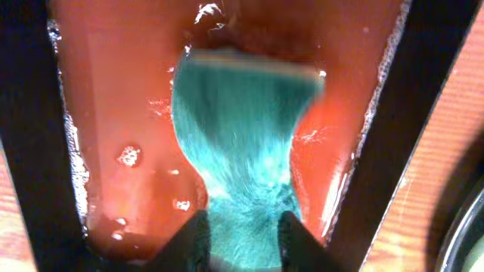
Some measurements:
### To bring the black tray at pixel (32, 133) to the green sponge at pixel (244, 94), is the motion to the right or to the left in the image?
right

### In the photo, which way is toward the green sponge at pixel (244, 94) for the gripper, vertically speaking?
up

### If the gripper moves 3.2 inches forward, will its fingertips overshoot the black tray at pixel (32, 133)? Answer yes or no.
yes

